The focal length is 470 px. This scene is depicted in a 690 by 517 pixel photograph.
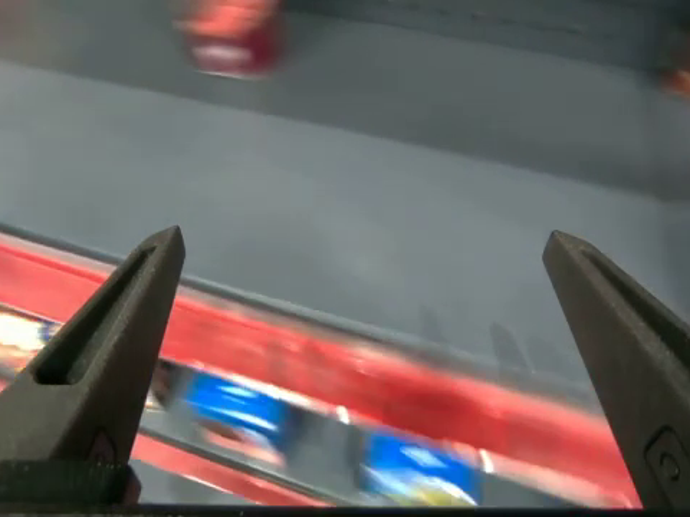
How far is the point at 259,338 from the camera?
0.208 m

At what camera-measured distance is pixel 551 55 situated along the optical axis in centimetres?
35.6

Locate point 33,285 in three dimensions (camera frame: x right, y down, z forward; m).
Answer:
(-0.157, 0.013, 0.233)

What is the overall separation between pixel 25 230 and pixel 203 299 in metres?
0.108

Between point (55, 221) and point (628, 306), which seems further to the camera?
point (55, 221)

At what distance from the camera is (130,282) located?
9.9 cm

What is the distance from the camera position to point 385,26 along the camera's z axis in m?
0.372

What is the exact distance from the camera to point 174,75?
1.081 ft

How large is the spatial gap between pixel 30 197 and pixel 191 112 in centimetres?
10.8

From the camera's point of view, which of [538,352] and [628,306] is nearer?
[628,306]

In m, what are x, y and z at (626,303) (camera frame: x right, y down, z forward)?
(0.056, 0.009, 0.096)

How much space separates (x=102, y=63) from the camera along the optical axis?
1.102 feet

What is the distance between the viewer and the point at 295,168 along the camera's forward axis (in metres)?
0.276

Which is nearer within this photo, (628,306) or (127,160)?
(628,306)

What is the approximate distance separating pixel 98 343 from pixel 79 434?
20mm

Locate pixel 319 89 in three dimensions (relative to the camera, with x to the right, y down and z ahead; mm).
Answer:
(-17, -116, 324)

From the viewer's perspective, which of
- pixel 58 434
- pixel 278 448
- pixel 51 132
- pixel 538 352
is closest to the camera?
pixel 58 434

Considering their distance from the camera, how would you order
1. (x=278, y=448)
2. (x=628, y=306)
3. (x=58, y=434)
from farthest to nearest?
(x=278, y=448), (x=628, y=306), (x=58, y=434)

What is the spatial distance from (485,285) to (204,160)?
173 millimetres

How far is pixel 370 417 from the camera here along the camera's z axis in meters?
0.216

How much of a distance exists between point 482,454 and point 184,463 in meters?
0.418

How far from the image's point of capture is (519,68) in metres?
0.346

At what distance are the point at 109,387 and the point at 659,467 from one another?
3.72 inches
